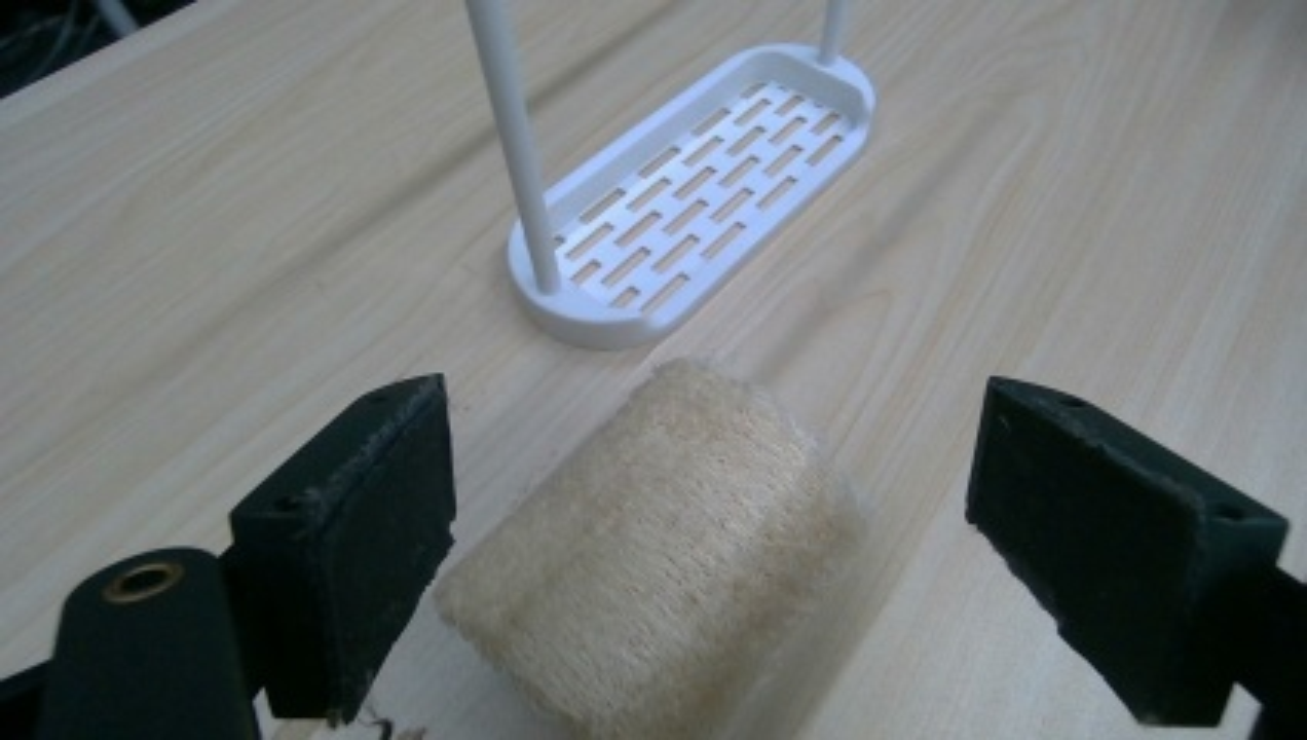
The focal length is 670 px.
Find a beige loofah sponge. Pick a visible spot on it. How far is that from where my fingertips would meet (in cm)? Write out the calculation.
Where the fingertips would meet: pixel (714, 408), depth: about 11.2 cm
Beige loofah sponge: pixel (636, 584), depth: about 12.2 cm
Ahead = object depth - fingertip depth = 12.2 - 11.2 = 1.0 cm
Right of the fingertips: about -1.3 cm
Down from the fingertips: about 3.3 cm
Total distance = sqrt(ahead^2 + right^2 + down^2) = sqrt(1.0^2 + (-1.3)^2 + 3.3^2) = 3.7 cm
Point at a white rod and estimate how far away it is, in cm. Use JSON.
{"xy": [491, 32], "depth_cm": 13.8}
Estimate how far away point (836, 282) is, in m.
0.23
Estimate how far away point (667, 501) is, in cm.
12.9
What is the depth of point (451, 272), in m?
0.24
